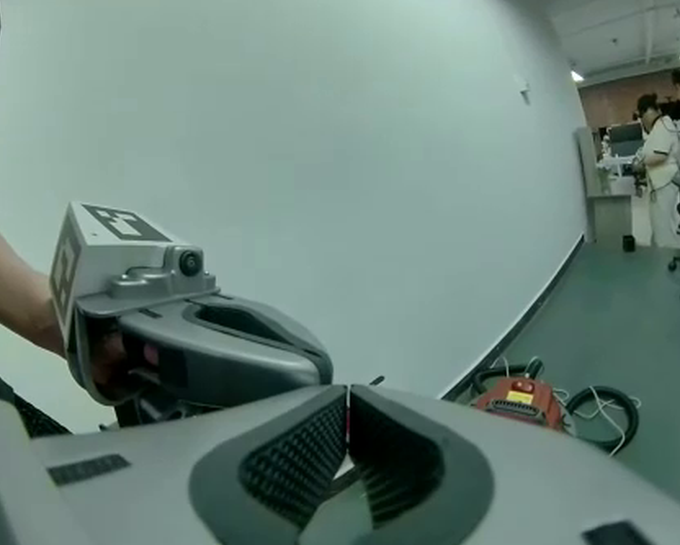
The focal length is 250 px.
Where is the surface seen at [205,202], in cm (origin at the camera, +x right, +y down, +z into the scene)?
(-31.6, -16.3, 52.2)

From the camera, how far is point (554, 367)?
890mm

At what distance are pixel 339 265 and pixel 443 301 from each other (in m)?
0.456

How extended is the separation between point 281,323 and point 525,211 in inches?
56.96

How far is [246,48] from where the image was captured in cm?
49.3

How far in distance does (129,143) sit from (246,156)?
0.285 metres

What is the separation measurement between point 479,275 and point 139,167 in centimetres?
119.9

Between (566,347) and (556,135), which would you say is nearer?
(566,347)

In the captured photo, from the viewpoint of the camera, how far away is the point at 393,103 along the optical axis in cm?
69.5

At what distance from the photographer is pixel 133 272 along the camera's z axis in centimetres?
11.8

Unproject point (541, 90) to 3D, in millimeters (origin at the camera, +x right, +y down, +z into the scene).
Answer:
(1420, -1273, 1174)

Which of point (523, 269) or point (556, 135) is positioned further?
point (556, 135)

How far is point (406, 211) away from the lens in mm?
757

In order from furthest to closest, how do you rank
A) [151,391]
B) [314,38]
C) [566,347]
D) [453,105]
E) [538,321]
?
1. [538,321]
2. [566,347]
3. [453,105]
4. [314,38]
5. [151,391]

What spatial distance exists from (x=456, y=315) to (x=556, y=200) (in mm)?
1263

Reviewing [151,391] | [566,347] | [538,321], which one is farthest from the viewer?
[538,321]

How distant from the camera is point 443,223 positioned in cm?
83.4

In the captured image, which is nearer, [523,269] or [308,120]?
[308,120]

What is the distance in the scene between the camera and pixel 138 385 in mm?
96

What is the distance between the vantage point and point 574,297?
1225mm

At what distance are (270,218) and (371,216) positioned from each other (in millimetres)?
293

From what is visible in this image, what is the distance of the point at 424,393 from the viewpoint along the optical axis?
896 millimetres

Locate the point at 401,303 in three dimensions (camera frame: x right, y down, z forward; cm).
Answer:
(20.1, 10.3, 78.9)
